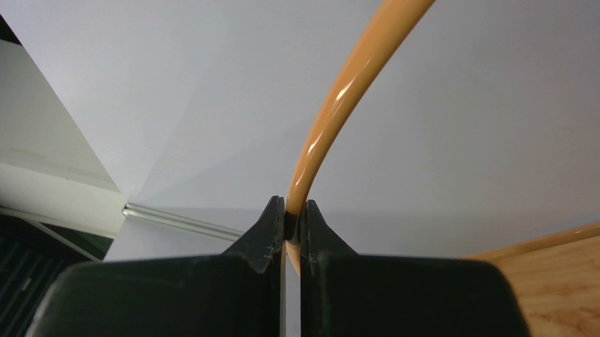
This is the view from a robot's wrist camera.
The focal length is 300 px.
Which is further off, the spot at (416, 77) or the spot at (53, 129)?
The spot at (53, 129).

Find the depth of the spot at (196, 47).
15 in.

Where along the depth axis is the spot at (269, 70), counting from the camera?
15 in.

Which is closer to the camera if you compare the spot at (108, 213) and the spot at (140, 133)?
The spot at (140, 133).

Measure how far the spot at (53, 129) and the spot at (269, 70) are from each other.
51 in.

